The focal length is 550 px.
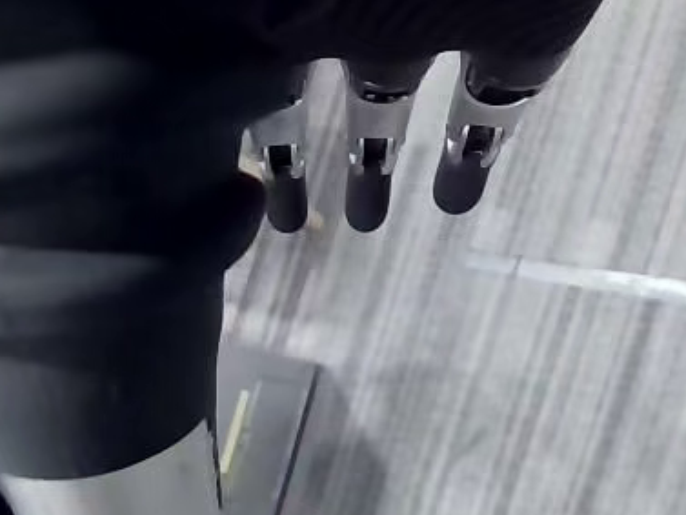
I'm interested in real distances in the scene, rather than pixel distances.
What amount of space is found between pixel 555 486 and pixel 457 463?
10.3cm

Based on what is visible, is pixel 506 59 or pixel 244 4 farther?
pixel 506 59

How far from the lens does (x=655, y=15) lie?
66.2 centimetres

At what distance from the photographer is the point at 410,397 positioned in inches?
25.54

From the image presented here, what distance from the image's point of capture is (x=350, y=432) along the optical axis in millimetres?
671

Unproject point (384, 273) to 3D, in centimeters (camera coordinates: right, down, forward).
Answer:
(5.4, 2.2, 72.0)

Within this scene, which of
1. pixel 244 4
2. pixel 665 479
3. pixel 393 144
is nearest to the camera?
pixel 244 4

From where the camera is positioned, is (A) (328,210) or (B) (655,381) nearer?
(B) (655,381)

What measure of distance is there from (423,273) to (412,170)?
0.473 ft

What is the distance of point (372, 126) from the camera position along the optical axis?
0.508 feet

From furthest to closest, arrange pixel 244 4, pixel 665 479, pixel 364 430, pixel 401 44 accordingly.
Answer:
1. pixel 364 430
2. pixel 665 479
3. pixel 401 44
4. pixel 244 4

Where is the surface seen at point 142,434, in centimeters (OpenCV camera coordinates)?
(-2.3, 2.0, 5.9)

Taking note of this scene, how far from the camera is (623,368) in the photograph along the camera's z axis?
1.827 feet

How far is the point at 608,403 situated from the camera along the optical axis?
552 millimetres

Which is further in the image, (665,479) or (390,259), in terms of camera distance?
(390,259)

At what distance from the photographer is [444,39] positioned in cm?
8.1

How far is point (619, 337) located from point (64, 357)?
60.4 centimetres

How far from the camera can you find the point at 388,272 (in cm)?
71.8

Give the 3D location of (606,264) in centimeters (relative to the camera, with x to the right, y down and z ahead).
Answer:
(27.4, 1.0, 59.8)

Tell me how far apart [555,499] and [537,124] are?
0.420 metres

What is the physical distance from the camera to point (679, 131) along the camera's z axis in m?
0.609

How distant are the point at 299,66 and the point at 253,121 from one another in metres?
0.012

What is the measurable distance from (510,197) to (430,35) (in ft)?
2.039
